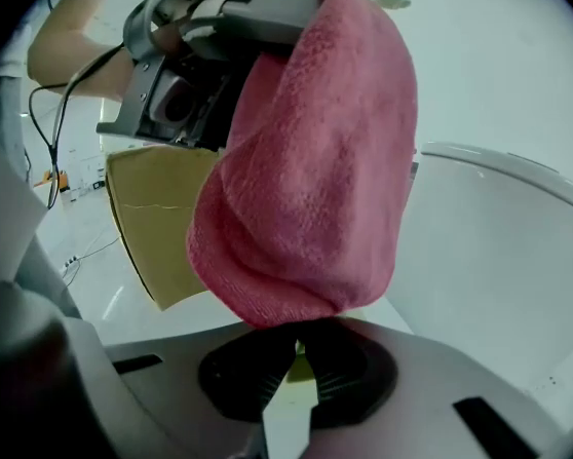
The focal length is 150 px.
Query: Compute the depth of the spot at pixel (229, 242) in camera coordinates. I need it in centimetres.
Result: 8.3 centimetres
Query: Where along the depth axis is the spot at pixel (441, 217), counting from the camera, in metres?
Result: 0.174 metres
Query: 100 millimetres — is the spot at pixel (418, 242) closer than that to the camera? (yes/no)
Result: No
